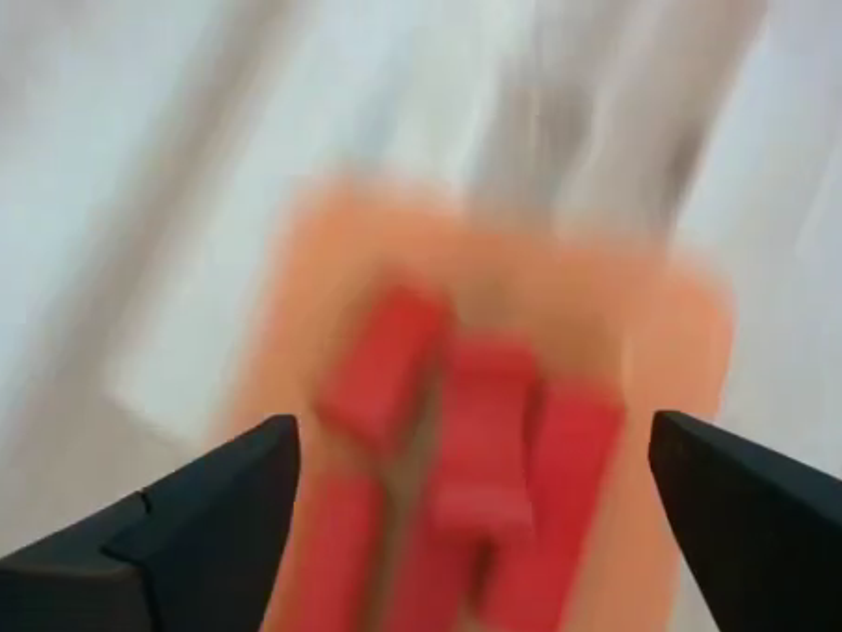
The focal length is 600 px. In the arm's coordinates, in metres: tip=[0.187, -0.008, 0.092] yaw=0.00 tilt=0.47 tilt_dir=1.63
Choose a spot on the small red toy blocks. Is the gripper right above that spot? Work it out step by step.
Small red toy blocks: at (484, 465)
Where the gripper would land: (459, 428)
Error right in the picture ≈ 0.008 m
Error up in the picture ≈ -0.011 m
Picture right, in the arm's axes = (cos(yaw), sin(yaw)) = (cos(0.00), sin(0.00)) = (1.000, 0.000)
Picture up, in the arm's axes = (-sin(yaw), cos(yaw)) = (0.000, 1.000)
Move = error right × picture right + error up × picture up = 0.008 × (1.000, 0.000) + (-0.011) × (0.000, 1.000) = (0.008, -0.011) m
Goal = tip + move = (0.187, -0.008) + (0.008, -0.011) = (0.195, -0.019) m
Length of the move = √(0.008² + (-0.011)²) = 0.014 m
Lined up (within 0.02 m)? 0.014 < 0.02, so yes
